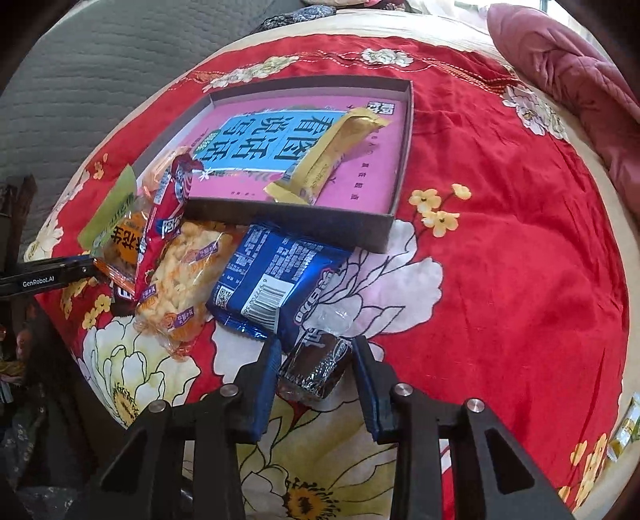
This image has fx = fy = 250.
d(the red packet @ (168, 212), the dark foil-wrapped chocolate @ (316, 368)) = 137mm
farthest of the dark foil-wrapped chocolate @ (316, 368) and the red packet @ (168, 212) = the red packet
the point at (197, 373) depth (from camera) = 131mm
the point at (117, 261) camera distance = 153mm
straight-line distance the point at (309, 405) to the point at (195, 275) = 100mm
